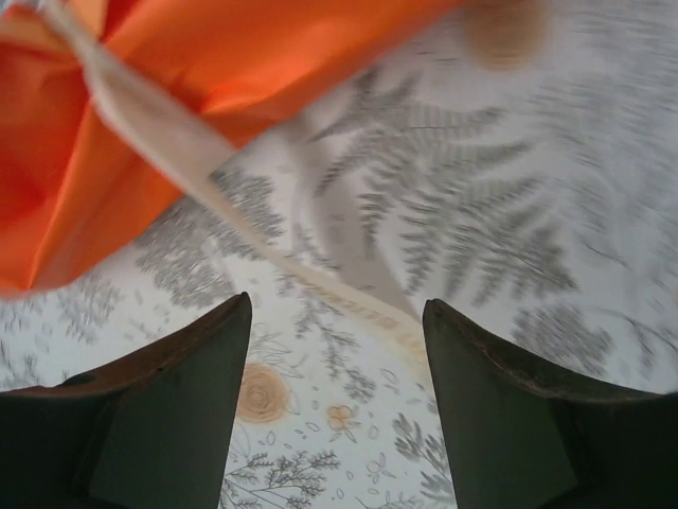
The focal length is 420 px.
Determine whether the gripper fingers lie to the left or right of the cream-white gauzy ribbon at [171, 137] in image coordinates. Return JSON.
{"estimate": "right"}
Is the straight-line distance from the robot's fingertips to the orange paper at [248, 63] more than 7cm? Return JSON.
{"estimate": true}
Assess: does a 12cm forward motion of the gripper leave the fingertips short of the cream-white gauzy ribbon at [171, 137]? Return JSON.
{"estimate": false}
